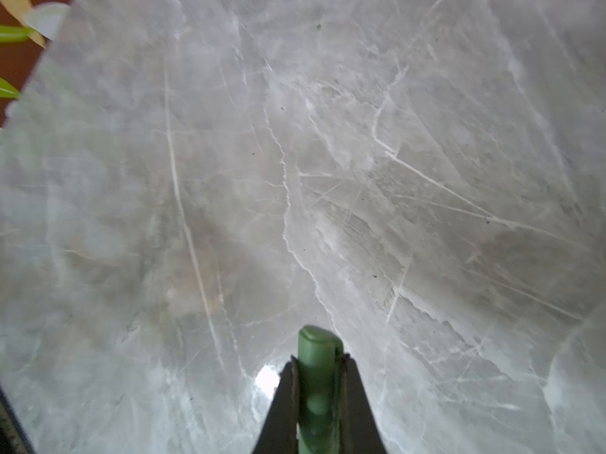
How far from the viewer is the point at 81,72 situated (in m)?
0.345

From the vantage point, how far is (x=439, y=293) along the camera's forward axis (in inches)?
6.87

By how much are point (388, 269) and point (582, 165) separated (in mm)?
134

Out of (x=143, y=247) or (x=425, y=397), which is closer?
(x=425, y=397)

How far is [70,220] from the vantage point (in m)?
0.310

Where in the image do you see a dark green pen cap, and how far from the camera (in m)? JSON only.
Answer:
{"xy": [319, 348], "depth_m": 0.085}

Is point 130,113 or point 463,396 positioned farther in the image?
point 130,113

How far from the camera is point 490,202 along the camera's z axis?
17.2 cm

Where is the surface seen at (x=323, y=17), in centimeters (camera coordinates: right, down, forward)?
(1.9, -17.8, 23.7)

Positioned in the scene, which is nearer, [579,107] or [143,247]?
[579,107]

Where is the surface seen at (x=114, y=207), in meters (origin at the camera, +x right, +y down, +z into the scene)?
(-0.201, -0.020, 0.290)

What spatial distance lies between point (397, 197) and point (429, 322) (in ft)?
0.276

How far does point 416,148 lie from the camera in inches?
7.61

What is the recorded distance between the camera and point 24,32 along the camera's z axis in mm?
406

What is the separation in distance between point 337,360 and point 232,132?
0.726 feet

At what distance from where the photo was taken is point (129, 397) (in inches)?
9.68

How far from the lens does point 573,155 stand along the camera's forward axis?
16.1 centimetres

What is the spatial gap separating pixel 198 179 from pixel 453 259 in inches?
8.97
